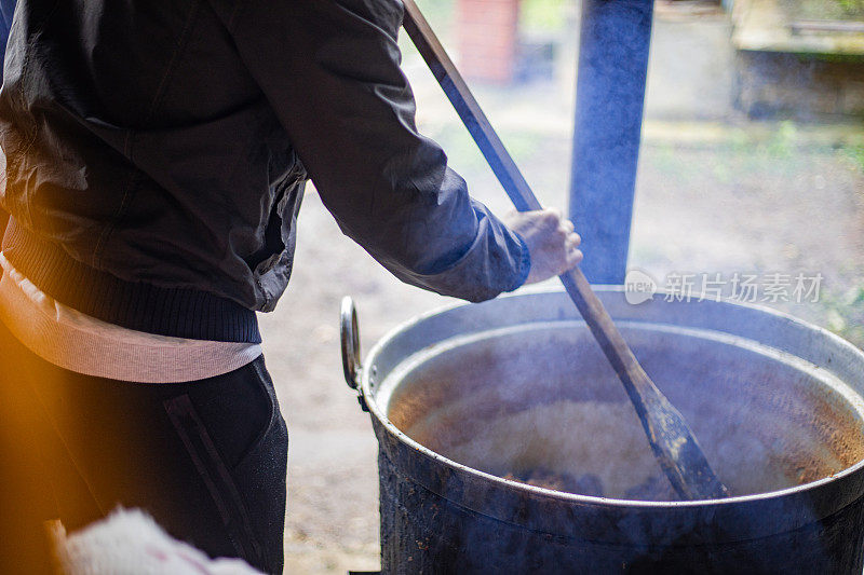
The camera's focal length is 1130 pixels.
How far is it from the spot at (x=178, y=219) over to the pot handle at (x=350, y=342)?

0.3 m

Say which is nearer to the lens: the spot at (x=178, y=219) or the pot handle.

the spot at (x=178, y=219)

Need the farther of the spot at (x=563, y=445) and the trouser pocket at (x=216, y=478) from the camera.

the spot at (x=563, y=445)

